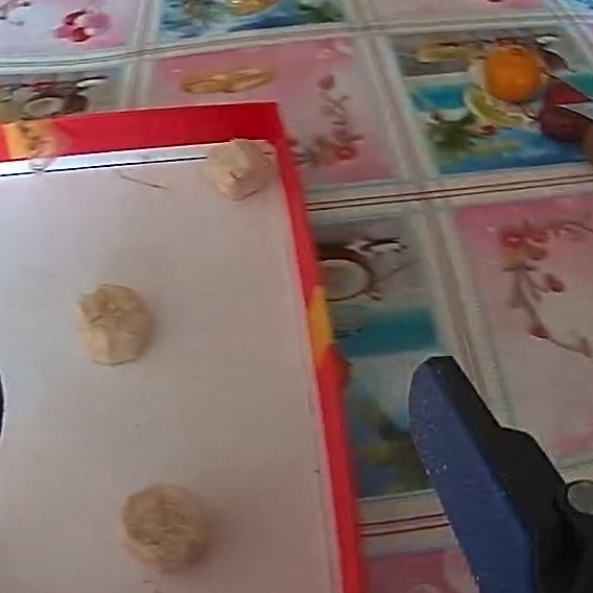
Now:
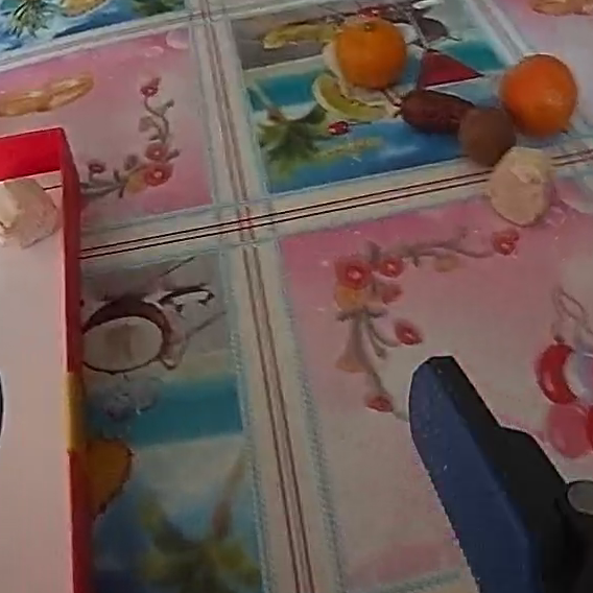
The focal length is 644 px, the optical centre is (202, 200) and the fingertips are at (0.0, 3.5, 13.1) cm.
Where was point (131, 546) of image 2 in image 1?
[357, 435]
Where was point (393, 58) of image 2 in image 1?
[531, 79]
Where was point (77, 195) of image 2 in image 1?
[289, 160]
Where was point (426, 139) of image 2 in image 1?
[556, 145]
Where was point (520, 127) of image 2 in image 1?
out of view
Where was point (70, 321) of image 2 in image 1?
[302, 258]
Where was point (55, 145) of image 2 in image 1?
[267, 117]
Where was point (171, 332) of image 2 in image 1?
[374, 272]
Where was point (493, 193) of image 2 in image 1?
out of view
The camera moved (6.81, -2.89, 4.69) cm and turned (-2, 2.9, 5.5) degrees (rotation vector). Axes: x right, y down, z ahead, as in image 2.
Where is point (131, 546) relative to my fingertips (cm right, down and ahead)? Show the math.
In image 1: (357, 435)
Lens distortion: too large to triangulate
Depth ≈ 15.9 cm
Right of the camera ≈ -2.0 cm
Down from the camera ≈ 9.6 cm
From the fingertips = (right, down, depth) - fingertips = (-2.0, 9.6, 15.9) - (0.0, 3.5, 13.1) = (-2.0, 6.1, 2.8) cm
Would closing now pinch that exact spot? no
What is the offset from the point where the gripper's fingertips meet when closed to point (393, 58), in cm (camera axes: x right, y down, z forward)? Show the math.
In image 1: (531, 79)
Lens distortion: too large to triangulate
Depth ≈ 25.6 cm
Right of the camera ≈ 7.9 cm
Down from the camera ≈ -5.9 cm
From the fingertips = (right, down, depth) - fingertips = (7.9, -5.9, 25.6) - (0.0, 3.5, 13.1) = (7.9, -9.4, 12.5) cm
Would closing now pinch that exact spot? no
